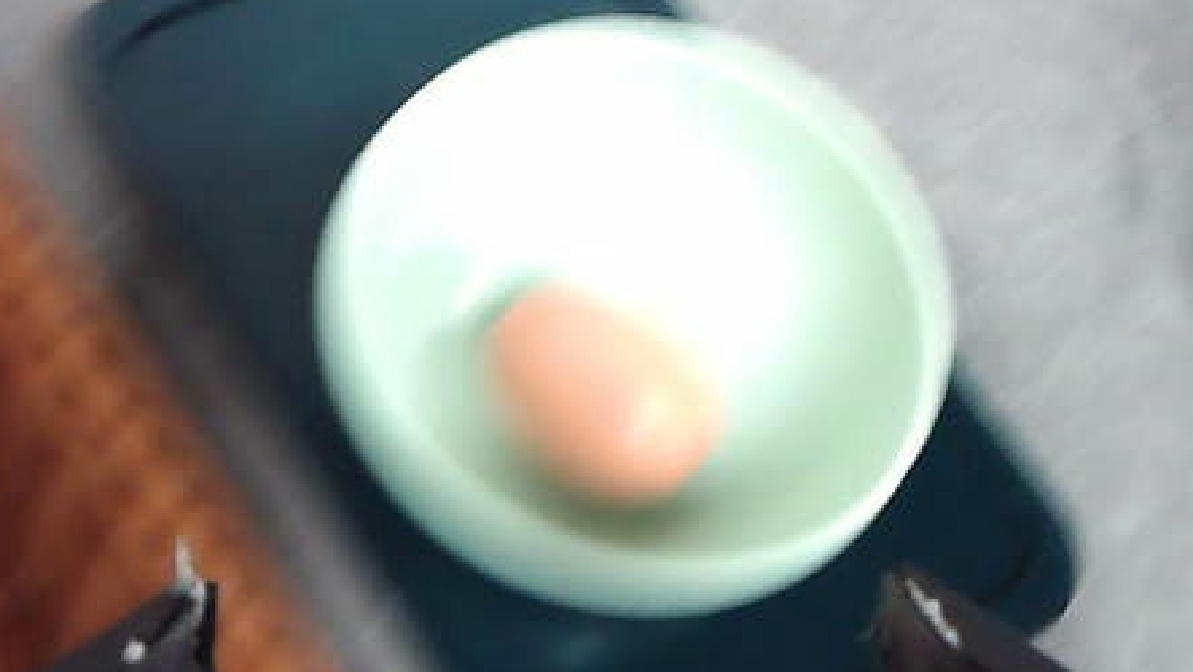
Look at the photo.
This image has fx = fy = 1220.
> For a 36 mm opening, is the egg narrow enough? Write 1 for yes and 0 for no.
0
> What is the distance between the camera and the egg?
It's roughly 313 mm from the lens.
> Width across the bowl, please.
About 138 mm.
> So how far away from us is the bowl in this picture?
I'd estimate 319 mm.
